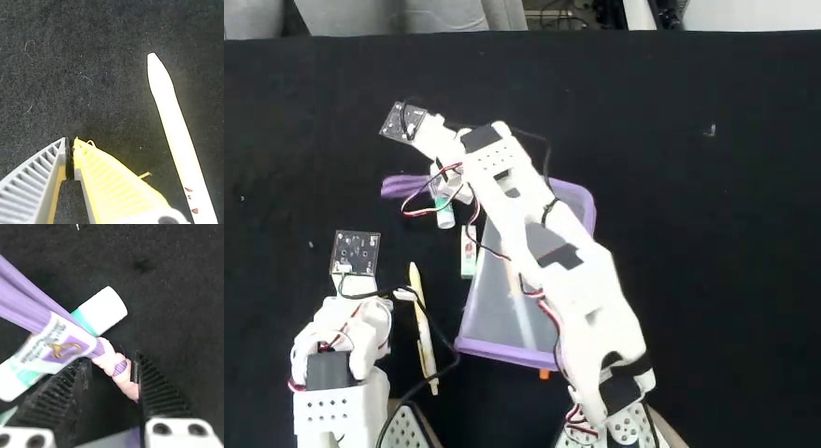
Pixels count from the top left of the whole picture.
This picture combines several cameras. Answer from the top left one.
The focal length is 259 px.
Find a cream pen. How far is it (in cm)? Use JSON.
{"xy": [177, 133], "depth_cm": 15.4}
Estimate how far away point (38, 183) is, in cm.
9.8
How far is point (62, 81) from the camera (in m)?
0.176
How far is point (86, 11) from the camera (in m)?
0.181
